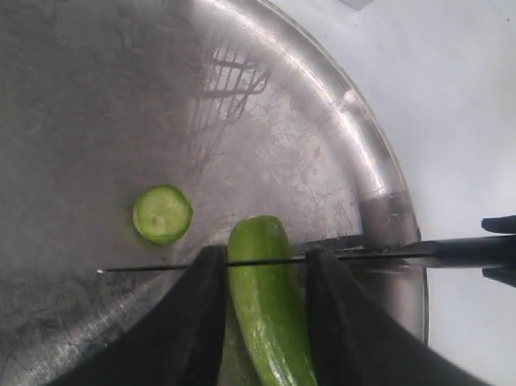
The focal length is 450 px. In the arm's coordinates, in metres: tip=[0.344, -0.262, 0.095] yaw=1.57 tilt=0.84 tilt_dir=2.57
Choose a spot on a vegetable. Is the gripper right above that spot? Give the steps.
Vegetable: at (275, 336)
Where the gripper would land: (175, 289)
Offset right in the picture ≈ 0.015 m
Offset up in the picture ≈ -0.015 m
Picture right, in the arm's axes = (cos(yaw), sin(yaw)) = (cos(1.57), sin(1.57)) = (0.001, 1.000)
Picture up, in the arm's axes = (-sin(yaw), cos(yaw)) = (-1.000, 0.001)
Move = offset right × picture right + offset up × picture up = 0.015 × (0.001, 1.000) + (-0.015) × (-1.000, 0.001) = (0.015, 0.015) m
Target = tip + move = (0.344, -0.262) + (0.015, 0.015) = (0.359, -0.247) m
Length of the move = √(0.015² + 0.015²) = 0.021 m
Lined up (within 0.02 m)? 0.021 ≥ 0.02, so no
